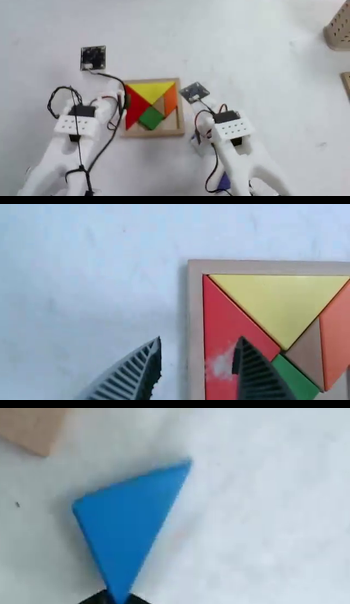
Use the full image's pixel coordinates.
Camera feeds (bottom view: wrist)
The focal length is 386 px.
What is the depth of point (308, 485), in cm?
11.0
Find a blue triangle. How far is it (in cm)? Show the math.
Location: (130, 518)
Edge pixels: (79, 498), (157, 536)
Size in the image = √((157 - 79)² + (536 - 498)²) = 87 px
Physical size ≈ 2.5 cm
Depth = focal length · physical size / size in the image = 386 · 2.5 / 87 = 11.1 cm
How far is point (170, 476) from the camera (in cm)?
10.6
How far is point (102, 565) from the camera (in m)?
0.115
